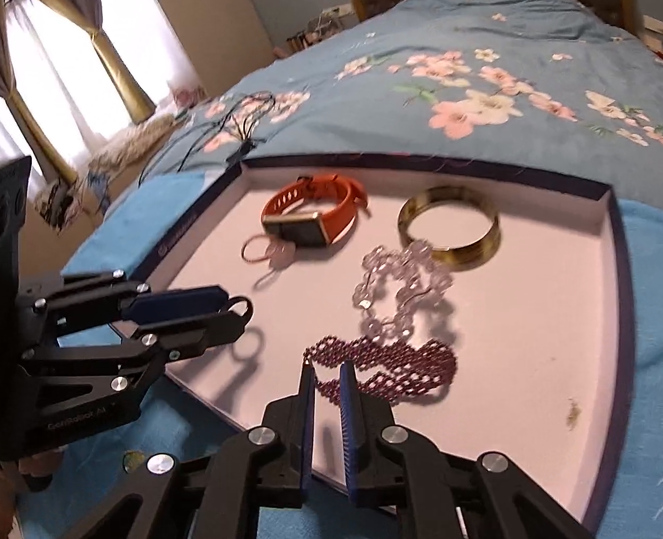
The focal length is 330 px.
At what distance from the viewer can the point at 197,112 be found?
99.8 cm

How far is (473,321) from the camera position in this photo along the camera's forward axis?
14.4 cm

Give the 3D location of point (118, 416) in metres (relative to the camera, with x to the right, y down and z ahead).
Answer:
(-0.080, 0.054, 0.093)

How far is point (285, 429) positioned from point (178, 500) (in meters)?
0.036

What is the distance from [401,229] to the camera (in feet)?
0.624

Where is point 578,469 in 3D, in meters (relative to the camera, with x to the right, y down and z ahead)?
(0.100, 0.076, 0.082)

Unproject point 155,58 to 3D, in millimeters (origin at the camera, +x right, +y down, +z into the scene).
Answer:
(-1367, -1710, 1893)

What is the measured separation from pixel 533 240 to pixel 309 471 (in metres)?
0.167

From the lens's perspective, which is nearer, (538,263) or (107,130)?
(538,263)

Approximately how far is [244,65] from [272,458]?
9.381ft

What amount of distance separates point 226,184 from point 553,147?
1.217ft

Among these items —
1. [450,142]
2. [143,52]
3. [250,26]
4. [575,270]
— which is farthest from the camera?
[250,26]

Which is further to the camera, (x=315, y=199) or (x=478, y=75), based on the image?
(x=478, y=75)

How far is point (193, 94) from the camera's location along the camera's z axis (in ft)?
6.858

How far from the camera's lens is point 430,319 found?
0.152m

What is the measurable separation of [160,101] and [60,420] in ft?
9.213

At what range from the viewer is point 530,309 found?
137 mm

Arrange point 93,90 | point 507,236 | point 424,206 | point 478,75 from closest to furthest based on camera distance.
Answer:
point 507,236 → point 424,206 → point 478,75 → point 93,90

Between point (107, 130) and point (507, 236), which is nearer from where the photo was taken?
point (507, 236)

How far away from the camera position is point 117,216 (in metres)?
0.400

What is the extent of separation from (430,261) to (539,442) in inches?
4.07

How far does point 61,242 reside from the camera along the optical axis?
4.831ft

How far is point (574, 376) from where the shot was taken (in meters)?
0.108
